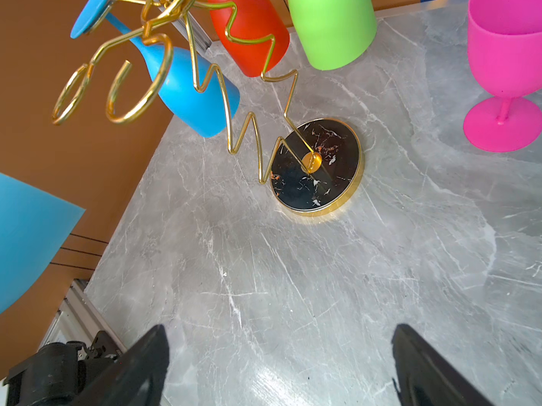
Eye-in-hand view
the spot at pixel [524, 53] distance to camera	17.8 centimeters
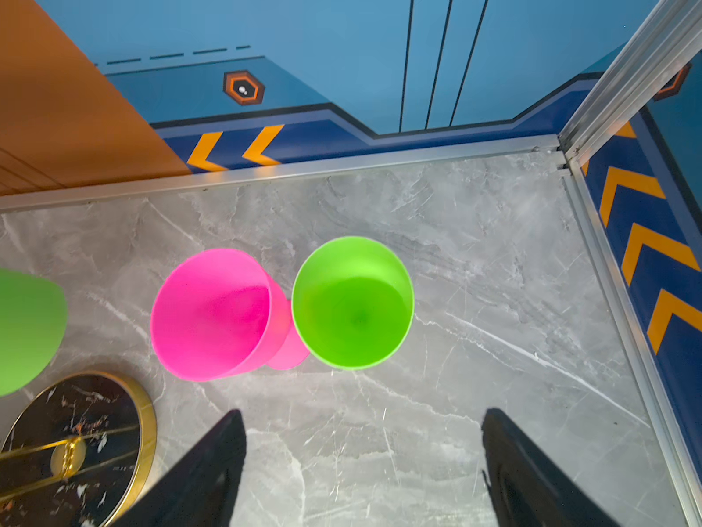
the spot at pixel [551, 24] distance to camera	29.3 centimeters
